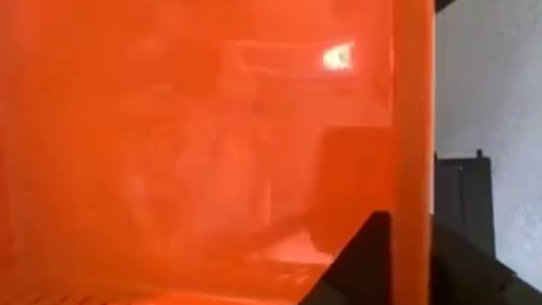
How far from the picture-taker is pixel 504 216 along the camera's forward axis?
43.39 inches

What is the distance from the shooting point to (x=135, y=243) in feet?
0.561

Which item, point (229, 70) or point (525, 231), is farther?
point (525, 231)

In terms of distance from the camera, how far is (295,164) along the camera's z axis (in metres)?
0.149

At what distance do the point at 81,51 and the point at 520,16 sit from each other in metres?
1.196

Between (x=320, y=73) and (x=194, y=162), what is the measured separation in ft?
0.157

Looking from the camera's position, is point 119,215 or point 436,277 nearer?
point 436,277

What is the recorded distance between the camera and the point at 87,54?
0.173m

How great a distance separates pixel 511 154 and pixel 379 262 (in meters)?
1.164

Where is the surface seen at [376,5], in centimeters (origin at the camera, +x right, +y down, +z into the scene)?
(2.8, -3.9, 13.7)

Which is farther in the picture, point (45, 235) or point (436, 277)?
point (45, 235)

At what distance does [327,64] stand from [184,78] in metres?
0.045

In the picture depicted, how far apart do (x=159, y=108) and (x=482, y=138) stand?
1.073 meters

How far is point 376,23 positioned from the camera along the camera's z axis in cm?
13.7

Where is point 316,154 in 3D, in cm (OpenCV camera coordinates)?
(1.3, 0.1, 14.6)

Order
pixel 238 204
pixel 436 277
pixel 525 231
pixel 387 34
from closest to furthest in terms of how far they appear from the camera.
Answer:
pixel 436 277 → pixel 387 34 → pixel 238 204 → pixel 525 231

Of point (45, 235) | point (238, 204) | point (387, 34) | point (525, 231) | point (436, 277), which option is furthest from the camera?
point (525, 231)

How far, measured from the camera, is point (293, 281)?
0.150 metres

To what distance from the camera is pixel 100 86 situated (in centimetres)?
17.2

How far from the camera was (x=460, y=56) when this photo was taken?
1117mm

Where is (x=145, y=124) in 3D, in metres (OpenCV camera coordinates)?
(-0.038, -0.009, 0.167)

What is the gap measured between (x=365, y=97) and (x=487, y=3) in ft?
3.765

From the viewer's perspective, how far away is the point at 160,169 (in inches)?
6.55
